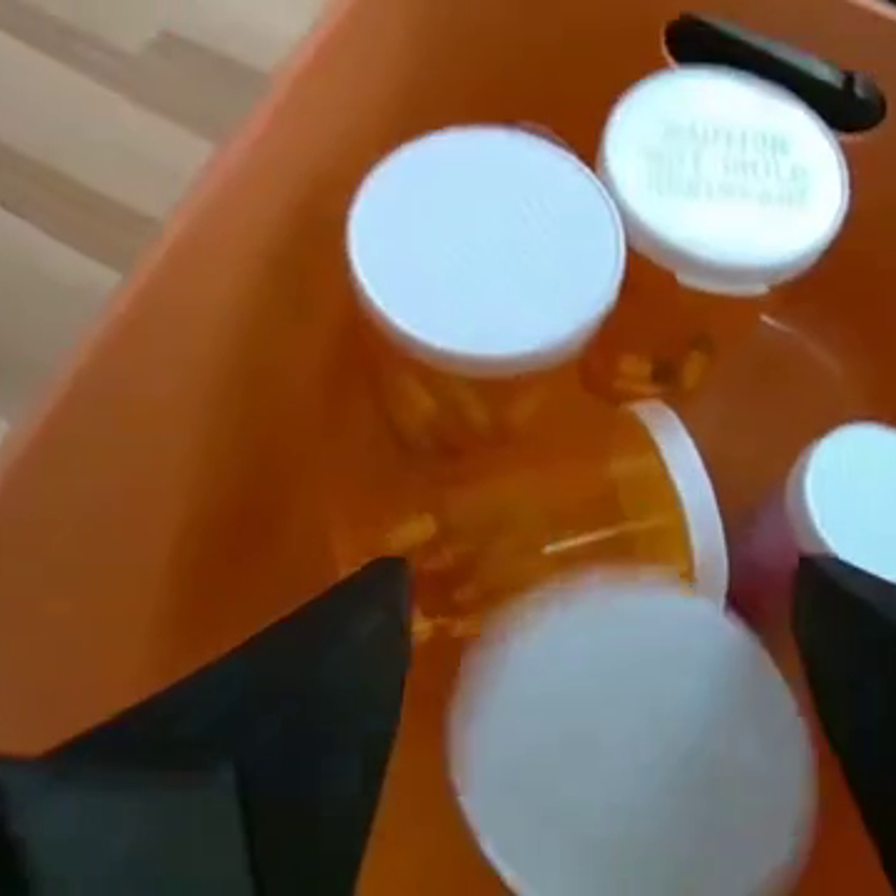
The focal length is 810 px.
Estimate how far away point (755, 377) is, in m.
0.21
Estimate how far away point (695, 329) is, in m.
0.16
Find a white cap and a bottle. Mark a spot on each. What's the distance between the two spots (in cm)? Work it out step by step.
White cap: pixel (484, 220), depth ≈ 12.3 cm
Bottle: pixel (859, 508), depth ≈ 15.0 cm
Difference across the image ≈ 8.2 cm
Depth difference = 15.0 − 12.3 = 2.7 cm
Straight-line distance = √(difference across the image² + depth difference²) = √(8.2² + 2.7²) = 8.6 cm
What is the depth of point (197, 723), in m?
0.06
